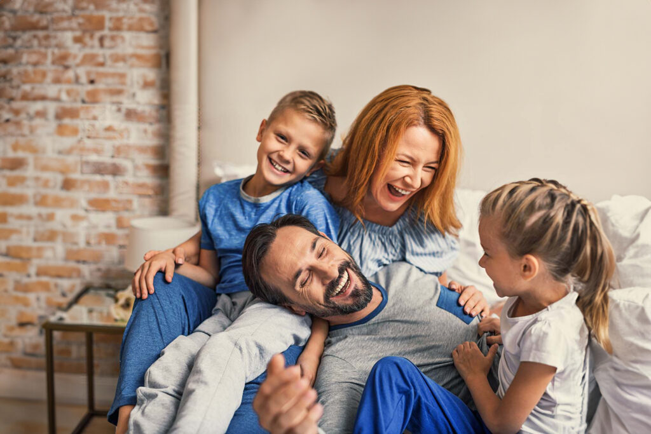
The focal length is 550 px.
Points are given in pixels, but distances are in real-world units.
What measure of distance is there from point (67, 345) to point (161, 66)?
4.10 ft

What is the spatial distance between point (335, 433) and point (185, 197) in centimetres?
128

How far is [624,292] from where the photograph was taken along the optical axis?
3.87 feet

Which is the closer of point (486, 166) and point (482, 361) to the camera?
point (482, 361)

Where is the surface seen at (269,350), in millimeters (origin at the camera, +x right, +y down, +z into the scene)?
(-123, 294, 1203)

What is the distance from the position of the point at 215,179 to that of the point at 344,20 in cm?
75

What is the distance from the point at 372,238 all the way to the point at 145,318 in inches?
25.3

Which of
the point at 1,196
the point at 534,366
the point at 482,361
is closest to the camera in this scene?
the point at 534,366

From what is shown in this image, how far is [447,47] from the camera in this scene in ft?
6.05

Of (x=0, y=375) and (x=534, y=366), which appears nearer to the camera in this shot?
(x=534, y=366)

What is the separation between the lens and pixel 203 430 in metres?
0.97

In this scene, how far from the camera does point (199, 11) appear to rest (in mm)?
1989

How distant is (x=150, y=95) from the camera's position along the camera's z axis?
2.14 m

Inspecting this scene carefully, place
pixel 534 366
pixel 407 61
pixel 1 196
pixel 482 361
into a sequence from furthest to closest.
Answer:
pixel 1 196 > pixel 407 61 > pixel 482 361 > pixel 534 366

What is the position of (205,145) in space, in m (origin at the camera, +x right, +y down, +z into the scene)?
(-0.45, -0.27, 2.05)

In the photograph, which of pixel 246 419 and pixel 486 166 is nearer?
pixel 246 419

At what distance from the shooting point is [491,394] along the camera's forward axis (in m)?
1.12

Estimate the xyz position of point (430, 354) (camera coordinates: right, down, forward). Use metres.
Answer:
(0.25, 0.34, 1.33)

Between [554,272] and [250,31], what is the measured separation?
1378 millimetres

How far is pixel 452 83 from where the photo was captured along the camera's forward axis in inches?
73.4

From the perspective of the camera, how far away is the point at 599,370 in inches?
45.6

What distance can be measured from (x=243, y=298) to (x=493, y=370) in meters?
0.64

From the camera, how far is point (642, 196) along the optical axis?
1840 mm
